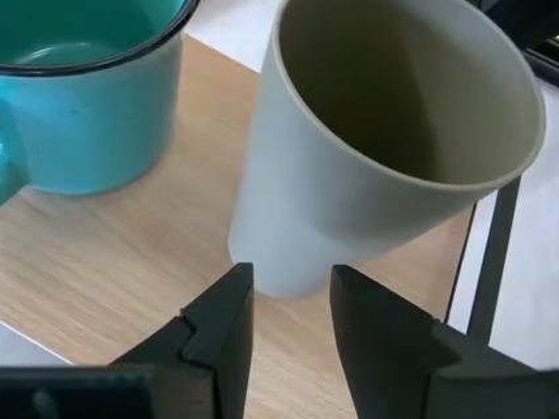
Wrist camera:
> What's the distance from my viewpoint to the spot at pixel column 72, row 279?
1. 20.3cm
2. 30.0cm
1
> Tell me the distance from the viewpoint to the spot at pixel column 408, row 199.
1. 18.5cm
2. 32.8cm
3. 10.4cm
3
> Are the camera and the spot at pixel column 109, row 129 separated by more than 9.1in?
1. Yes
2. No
2
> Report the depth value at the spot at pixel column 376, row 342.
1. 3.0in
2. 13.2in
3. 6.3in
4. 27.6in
1
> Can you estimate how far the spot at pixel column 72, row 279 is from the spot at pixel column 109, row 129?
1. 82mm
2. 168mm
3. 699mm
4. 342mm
1
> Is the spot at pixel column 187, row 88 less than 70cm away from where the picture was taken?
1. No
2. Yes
2
